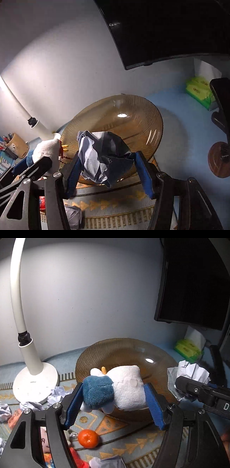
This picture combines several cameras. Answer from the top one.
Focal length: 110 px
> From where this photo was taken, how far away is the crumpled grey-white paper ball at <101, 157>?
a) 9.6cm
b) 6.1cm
a
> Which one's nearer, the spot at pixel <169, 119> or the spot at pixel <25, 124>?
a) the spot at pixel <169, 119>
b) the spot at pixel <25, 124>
a
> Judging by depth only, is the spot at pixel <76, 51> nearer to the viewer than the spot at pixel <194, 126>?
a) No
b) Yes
a
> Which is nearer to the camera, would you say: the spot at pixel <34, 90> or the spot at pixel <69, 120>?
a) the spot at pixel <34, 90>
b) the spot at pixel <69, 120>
a
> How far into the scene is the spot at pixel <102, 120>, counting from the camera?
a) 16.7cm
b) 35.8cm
b
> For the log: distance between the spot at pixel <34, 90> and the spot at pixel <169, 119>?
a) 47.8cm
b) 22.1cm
a
